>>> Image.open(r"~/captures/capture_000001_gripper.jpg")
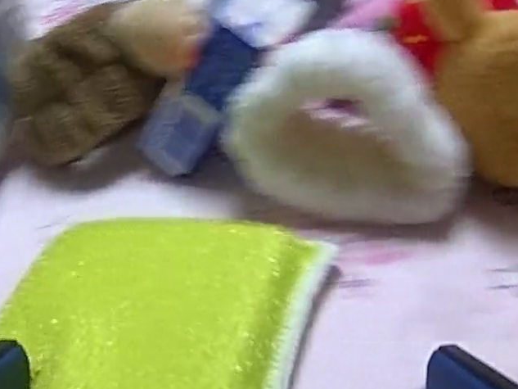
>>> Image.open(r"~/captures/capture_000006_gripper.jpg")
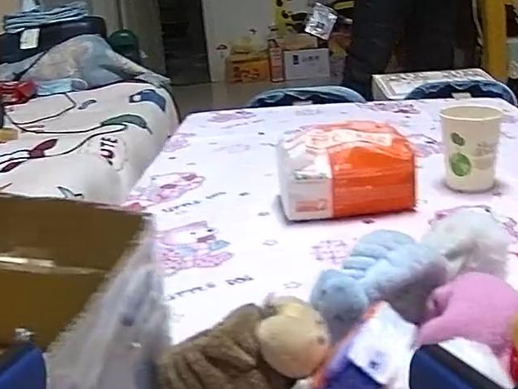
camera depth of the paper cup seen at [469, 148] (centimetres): 54.1
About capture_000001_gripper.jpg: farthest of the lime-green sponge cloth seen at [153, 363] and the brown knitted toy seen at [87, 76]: brown knitted toy
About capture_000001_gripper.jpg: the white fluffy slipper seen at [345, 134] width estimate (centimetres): 7.3
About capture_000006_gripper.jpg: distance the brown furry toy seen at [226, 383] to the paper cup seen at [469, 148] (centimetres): 38.4
